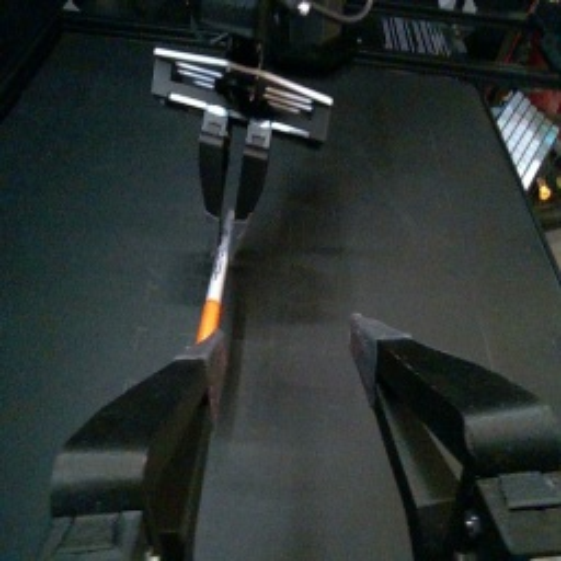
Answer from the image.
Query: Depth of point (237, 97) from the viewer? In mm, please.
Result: From where the picture was taken, point (237, 97) is about 258 mm away.
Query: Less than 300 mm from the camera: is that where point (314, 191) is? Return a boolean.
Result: False
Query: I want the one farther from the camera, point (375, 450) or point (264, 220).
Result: Measured from the camera, the farther of point (375, 450) and point (264, 220) is point (264, 220).
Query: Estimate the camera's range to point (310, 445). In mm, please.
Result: The image puts point (310, 445) at a depth of 288 mm.
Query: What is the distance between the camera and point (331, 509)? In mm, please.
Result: Measured from the camera, point (331, 509) is 268 mm away.
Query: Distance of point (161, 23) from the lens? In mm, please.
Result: The estimated depth of point (161, 23) from the camera is 561 mm.
